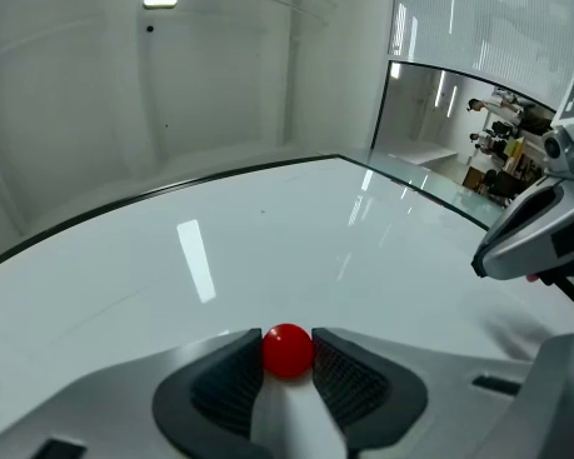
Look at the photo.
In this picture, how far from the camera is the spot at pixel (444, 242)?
0.214 m
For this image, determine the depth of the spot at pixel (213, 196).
0.257 m
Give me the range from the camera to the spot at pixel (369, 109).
1.678 m
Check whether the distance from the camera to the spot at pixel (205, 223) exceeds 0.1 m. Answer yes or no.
yes
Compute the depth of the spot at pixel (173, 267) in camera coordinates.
0.151 m
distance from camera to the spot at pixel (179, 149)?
1.752 m
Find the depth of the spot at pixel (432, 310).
0.130 m
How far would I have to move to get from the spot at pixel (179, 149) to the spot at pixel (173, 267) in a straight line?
2.088 m
